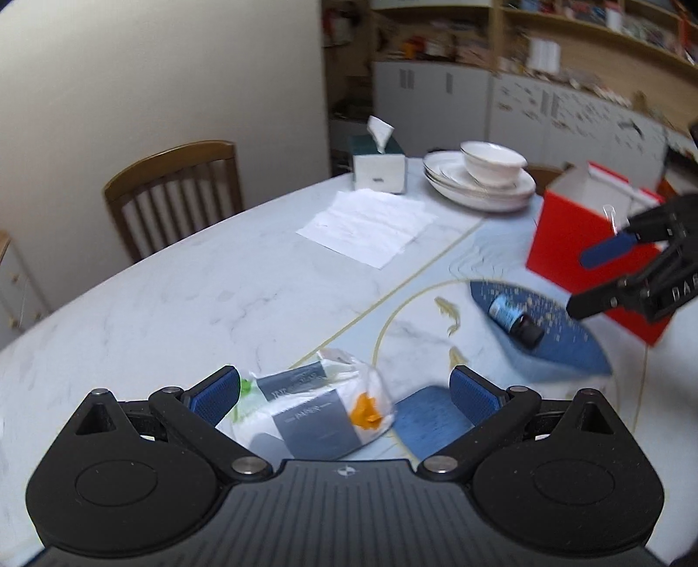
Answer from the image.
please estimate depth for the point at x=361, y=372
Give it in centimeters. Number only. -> 21.3
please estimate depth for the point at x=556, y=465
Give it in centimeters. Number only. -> 5.1
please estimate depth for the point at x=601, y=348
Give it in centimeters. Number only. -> 26.3
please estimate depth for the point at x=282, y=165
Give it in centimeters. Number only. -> 122.9
